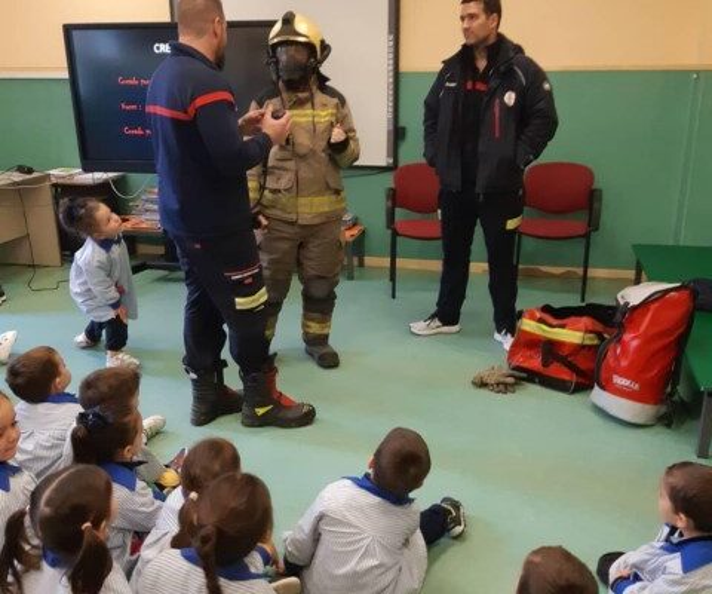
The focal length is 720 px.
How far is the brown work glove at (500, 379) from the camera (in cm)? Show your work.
Endpoints: (476, 373), (519, 385)
Real size: about 19.8 cm
Apparent size = sqrt((519 - 476)^2 + (385 - 373)^2) = 45 px
Distance = focal length * real size / apparent size = 720 * 19.8 / 45 = 316.8 cm
